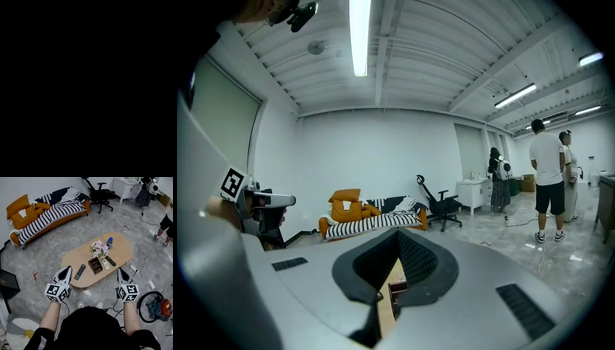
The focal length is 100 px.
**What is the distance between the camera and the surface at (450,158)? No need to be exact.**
About 2.5 metres.

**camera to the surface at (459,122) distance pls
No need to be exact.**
About 2.7 metres.

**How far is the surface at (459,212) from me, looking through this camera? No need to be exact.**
About 2.4 metres.

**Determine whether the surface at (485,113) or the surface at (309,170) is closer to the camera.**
The surface at (309,170).

